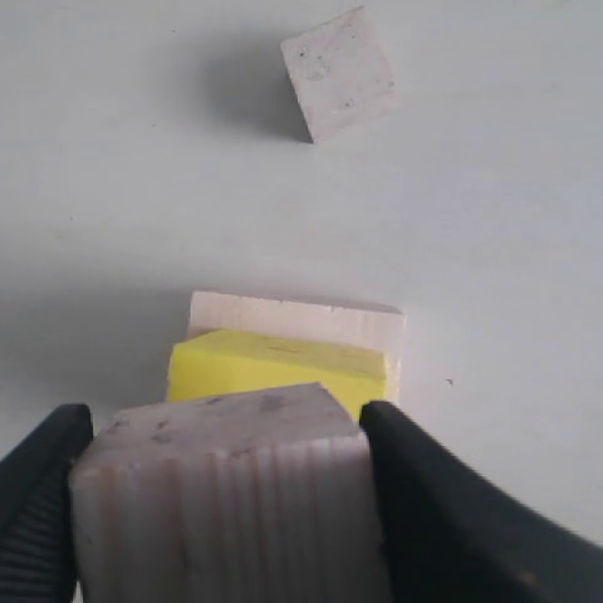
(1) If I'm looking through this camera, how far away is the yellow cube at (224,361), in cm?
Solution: 17.4
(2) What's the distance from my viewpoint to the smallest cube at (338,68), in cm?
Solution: 26.5
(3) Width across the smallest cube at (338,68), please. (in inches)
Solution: 1.5
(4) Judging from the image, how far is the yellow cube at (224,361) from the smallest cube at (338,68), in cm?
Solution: 15.3
